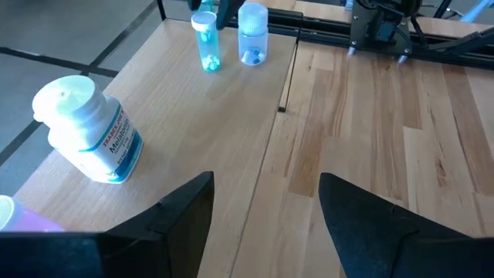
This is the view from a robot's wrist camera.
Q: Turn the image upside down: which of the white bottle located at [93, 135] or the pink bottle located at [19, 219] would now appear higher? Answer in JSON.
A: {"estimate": "the pink bottle"}
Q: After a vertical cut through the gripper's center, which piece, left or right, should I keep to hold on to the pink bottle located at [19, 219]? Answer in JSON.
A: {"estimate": "left"}
